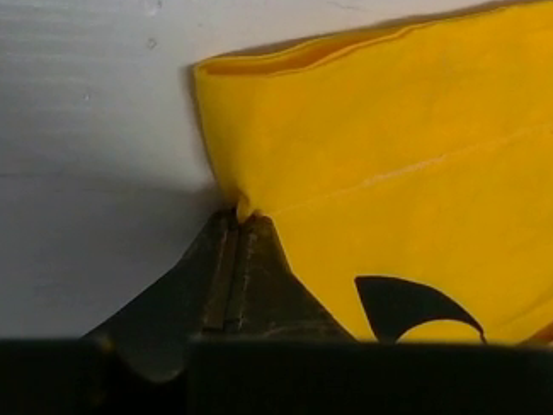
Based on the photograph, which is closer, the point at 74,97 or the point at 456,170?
the point at 74,97

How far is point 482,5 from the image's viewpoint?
153 millimetres

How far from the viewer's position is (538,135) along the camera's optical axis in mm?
188

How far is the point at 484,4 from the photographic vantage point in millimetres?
153

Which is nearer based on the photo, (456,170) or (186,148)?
(186,148)

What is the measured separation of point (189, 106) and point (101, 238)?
0.104 feet

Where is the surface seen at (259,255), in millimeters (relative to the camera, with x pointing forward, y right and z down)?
(114, -3, 8)

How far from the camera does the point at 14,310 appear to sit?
0.13 metres

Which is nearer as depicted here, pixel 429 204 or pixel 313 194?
pixel 313 194

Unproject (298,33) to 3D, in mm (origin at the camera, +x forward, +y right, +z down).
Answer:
(129, 4, -34)

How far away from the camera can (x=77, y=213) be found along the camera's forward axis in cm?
12.5

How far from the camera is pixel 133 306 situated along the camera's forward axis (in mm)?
93

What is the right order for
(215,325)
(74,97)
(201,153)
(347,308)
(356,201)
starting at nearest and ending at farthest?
(215,325) → (74,97) → (201,153) → (356,201) → (347,308)

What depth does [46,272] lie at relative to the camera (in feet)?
0.42

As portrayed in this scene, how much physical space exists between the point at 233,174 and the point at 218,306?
0.161 feet

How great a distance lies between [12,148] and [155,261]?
0.04 meters

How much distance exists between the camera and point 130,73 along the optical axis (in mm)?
114

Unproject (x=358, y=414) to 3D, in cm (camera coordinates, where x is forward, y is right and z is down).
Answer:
(3.3, 0.4, 1.0)

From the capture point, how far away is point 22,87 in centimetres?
10.5

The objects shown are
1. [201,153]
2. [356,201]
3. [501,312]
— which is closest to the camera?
[201,153]

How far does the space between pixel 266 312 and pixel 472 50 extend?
0.309 ft

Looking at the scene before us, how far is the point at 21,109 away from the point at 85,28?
0.056ft

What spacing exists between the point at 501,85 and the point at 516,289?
9.1 centimetres
